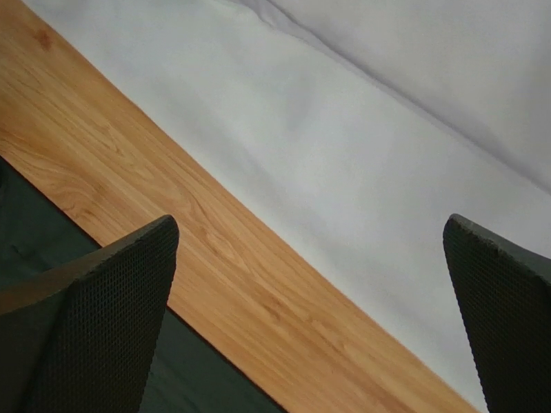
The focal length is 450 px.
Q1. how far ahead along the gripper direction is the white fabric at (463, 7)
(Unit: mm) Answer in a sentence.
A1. Moving straight along its axis, the tool tip reaches the level of the white fabric at (463, 7) after 114 millimetres.

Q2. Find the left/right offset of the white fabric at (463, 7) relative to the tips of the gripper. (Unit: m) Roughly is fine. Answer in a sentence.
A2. Lining my fingers up with the white fabric at (463, 7) takes a sideways move of 0.07 metres right.

